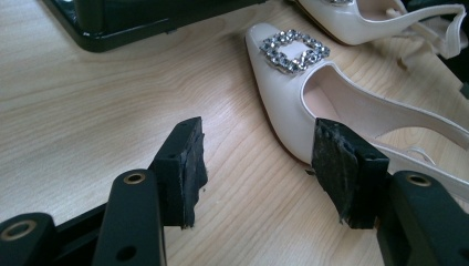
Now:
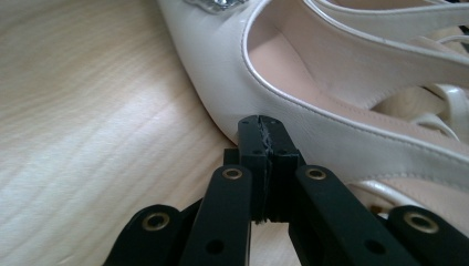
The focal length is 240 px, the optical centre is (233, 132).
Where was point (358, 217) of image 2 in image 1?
on the gripper
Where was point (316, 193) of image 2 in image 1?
on the gripper
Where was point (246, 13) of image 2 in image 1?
[304, 76]
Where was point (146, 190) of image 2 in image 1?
[248, 174]
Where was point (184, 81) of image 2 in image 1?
[264, 114]
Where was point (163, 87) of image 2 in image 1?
[253, 117]
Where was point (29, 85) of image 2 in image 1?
[192, 111]
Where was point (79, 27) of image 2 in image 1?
[211, 81]
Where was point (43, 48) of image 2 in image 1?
[197, 92]
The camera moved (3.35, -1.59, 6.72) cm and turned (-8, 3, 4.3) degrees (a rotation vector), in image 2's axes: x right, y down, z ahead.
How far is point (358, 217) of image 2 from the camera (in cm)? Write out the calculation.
In image 1: it moves with the camera, so can't triangulate
Estimated depth ≈ 5.6 cm
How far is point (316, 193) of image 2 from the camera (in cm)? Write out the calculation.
In image 1: it moves with the camera, so can't triangulate
Estimated depth ≈ 6.4 cm
